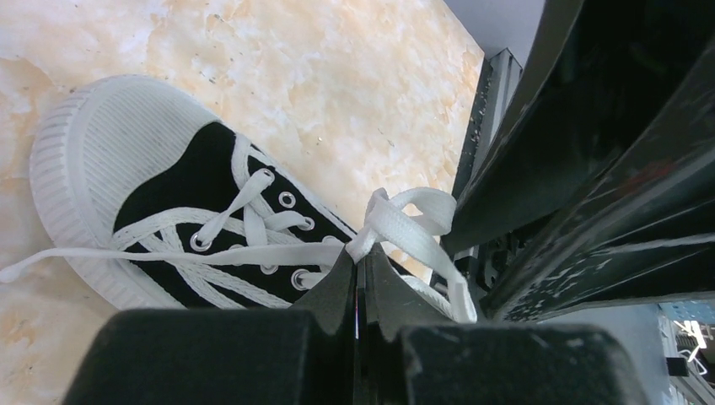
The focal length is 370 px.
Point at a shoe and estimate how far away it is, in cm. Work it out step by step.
Location: (185, 224)
Edge pixels: (30, 169), (452, 265)
Apparent size = sqrt((452 - 30)^2 + (265 - 169)^2) = 433 px
Physical size ≈ 16.8 cm
Distance from the camera = focal length * physical size / apparent size = 370 * 16.8 / 433 = 14.4 cm
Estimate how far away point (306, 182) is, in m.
0.25
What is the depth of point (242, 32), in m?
0.26
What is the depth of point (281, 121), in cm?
25.6
